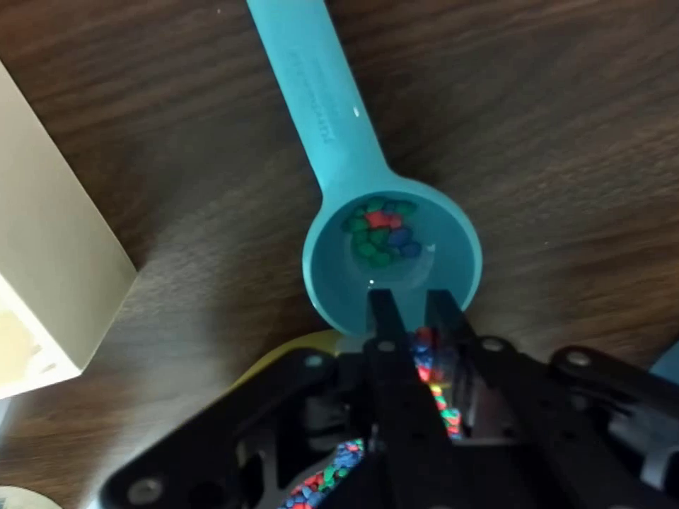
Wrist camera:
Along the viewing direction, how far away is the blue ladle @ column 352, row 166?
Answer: 167 millimetres
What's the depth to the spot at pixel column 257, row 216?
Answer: 206 millimetres
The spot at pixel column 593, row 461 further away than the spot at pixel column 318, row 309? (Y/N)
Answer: N
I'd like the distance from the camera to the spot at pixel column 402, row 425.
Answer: 91 millimetres
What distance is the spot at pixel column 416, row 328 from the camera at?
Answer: 185 millimetres
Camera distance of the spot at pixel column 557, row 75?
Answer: 182 millimetres
